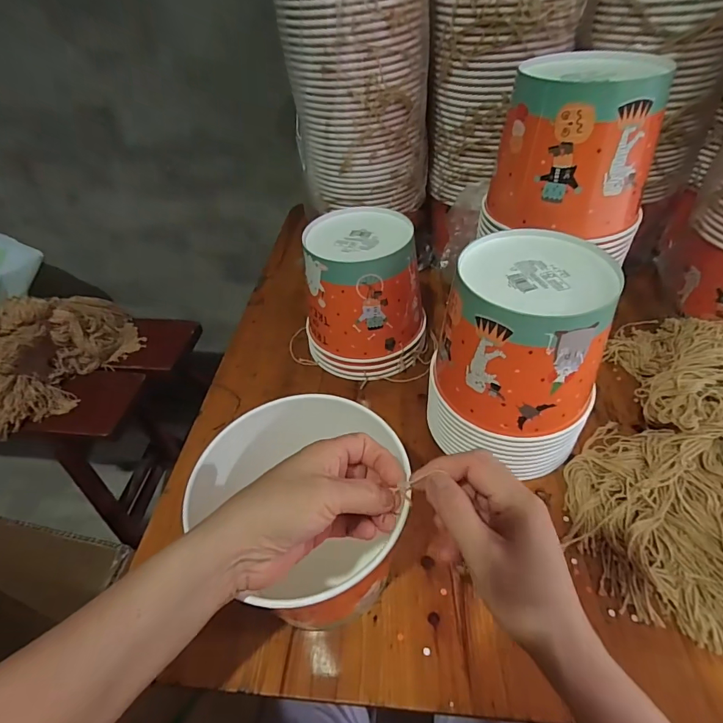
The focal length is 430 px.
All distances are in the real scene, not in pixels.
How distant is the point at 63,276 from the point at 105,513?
53.4cm

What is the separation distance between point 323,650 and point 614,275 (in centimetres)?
39.3

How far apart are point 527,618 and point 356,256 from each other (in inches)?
14.26

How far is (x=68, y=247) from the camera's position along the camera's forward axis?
101.8cm

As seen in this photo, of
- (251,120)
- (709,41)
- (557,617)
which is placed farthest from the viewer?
(251,120)

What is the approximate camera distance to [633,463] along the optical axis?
16.27 inches

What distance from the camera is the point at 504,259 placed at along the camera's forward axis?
0.38 meters

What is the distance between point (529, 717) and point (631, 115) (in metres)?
0.48

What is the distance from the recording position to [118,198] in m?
0.90

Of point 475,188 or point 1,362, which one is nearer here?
point 475,188

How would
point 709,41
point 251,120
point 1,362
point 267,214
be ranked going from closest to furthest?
point 709,41 → point 1,362 → point 251,120 → point 267,214

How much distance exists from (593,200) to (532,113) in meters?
0.10

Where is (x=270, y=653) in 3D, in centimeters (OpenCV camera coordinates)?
(-7.6, 24.4, 35.8)

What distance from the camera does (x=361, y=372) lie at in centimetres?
55.1

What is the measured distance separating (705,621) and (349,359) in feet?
1.34

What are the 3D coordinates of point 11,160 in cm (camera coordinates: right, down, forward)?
(-71.8, -41.3, 87.6)

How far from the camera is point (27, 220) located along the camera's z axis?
999 millimetres

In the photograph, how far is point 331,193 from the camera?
1.892 ft

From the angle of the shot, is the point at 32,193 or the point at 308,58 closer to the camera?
the point at 308,58

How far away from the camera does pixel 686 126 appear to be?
0.51 metres

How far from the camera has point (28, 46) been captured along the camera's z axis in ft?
2.36

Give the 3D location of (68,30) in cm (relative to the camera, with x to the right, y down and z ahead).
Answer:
(-48.9, -55.2, 71.2)

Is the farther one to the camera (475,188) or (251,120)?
(251,120)
